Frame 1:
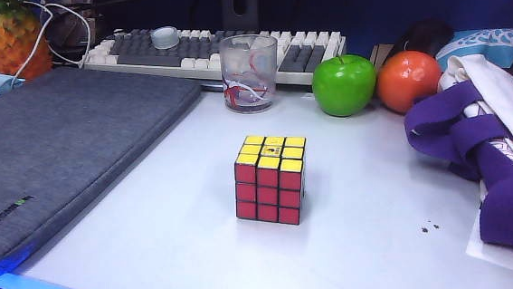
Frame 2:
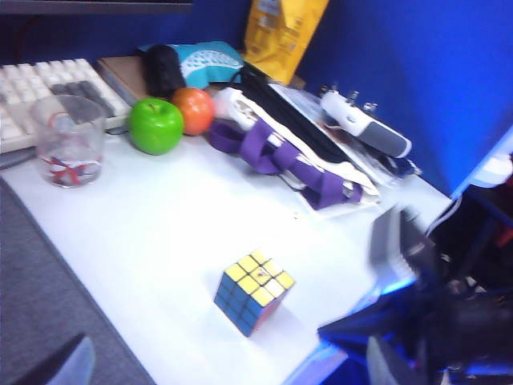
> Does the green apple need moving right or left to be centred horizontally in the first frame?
left
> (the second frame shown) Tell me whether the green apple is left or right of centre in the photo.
left
